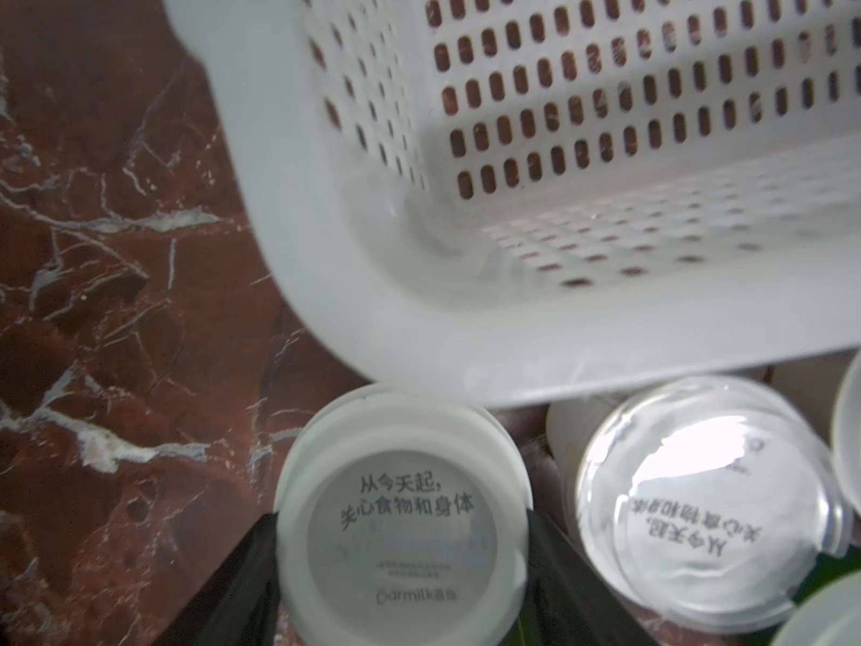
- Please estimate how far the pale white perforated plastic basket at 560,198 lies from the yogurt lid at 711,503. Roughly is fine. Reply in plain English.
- The yogurt lid at 711,503 lies at a distance from the pale white perforated plastic basket at 560,198 of about 11 cm.
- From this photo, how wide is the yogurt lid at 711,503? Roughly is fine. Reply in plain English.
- Width-wise, the yogurt lid at 711,503 comes in at 7 cm.
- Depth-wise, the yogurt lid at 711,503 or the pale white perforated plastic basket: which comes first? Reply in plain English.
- Of the yogurt lid at 711,503 and the pale white perforated plastic basket, the camera is closer to the yogurt lid.
